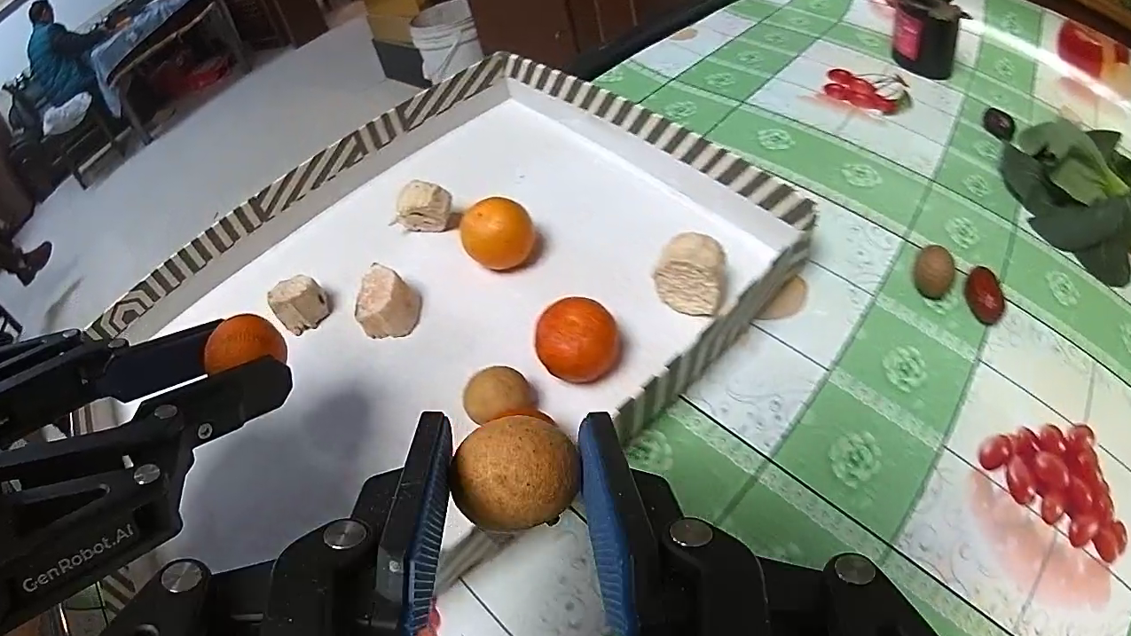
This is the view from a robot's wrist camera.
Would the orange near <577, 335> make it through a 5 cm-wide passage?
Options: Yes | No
Yes
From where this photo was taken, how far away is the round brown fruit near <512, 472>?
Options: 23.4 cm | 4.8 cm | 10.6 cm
10.6 cm
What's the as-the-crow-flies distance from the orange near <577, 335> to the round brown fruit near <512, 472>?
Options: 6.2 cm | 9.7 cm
9.7 cm
